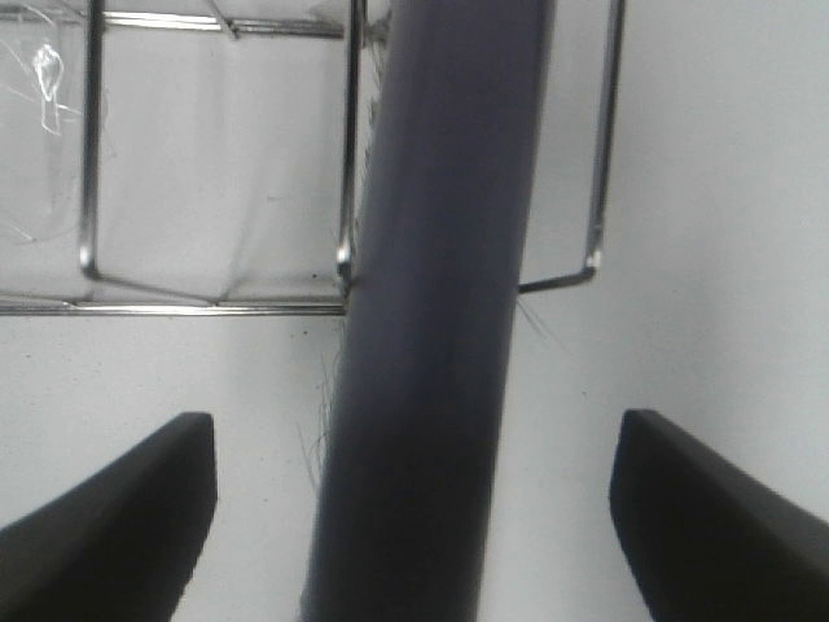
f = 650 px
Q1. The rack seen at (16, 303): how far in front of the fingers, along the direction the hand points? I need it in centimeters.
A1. 8

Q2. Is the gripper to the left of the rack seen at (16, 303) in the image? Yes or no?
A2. No.

